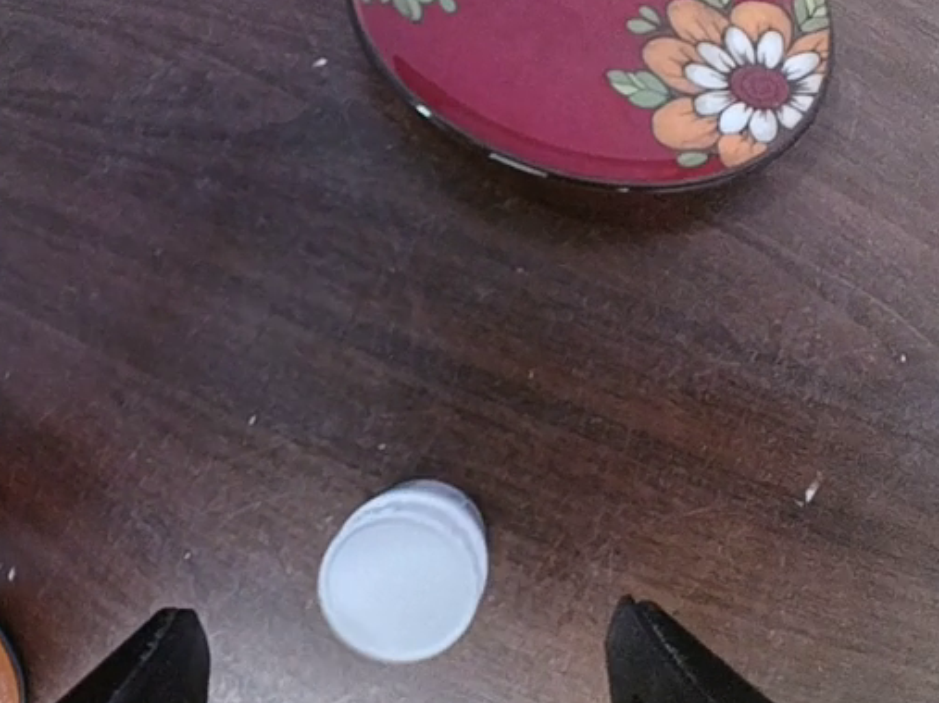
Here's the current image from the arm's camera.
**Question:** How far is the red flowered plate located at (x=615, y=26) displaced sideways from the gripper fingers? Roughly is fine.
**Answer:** Right 7 centimetres

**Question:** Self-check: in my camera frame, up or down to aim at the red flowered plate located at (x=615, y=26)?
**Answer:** Up

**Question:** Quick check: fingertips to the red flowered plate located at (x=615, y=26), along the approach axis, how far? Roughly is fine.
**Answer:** ~13 centimetres

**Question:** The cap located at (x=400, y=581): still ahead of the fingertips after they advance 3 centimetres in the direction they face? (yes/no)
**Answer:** No

